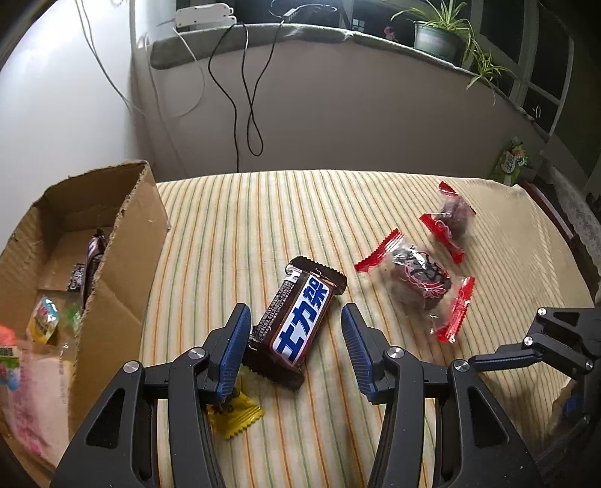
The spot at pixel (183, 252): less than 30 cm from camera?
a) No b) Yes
b)
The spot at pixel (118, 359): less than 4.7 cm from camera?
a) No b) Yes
a)
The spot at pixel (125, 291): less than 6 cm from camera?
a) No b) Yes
a)
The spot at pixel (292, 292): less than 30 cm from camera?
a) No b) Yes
b)
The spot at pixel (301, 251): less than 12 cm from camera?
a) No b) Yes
a)
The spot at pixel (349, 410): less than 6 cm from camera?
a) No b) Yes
a)
